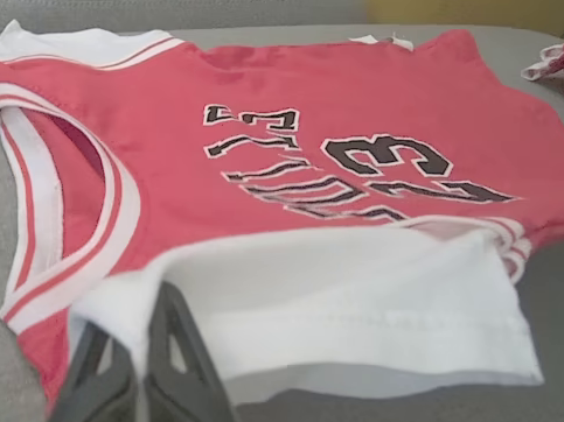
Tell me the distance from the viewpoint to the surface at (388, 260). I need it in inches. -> 5.8 inches
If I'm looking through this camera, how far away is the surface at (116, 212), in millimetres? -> 259 millimetres
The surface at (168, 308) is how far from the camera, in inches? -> 3.7 inches
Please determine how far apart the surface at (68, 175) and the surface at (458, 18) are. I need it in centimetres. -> 73.3 centimetres
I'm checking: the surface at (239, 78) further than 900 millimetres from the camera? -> no
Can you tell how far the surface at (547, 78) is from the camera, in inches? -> 22.5 inches
